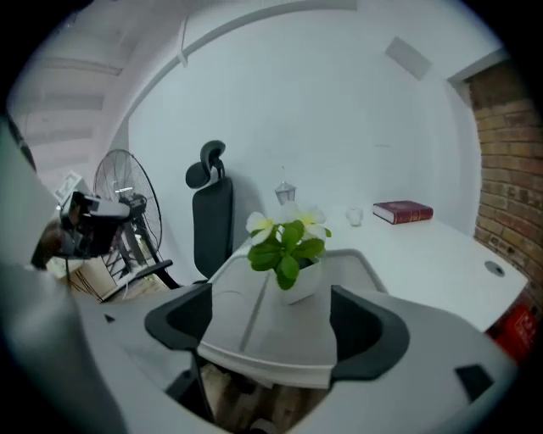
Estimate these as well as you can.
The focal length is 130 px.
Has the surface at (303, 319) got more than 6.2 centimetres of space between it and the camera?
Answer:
yes
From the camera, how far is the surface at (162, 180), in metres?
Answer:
approximately 0.820 metres
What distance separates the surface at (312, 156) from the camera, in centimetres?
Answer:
approximately 52.1 centimetres
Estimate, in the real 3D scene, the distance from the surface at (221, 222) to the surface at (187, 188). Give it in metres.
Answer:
approximately 0.566 metres
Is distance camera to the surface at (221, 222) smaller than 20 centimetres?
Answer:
no
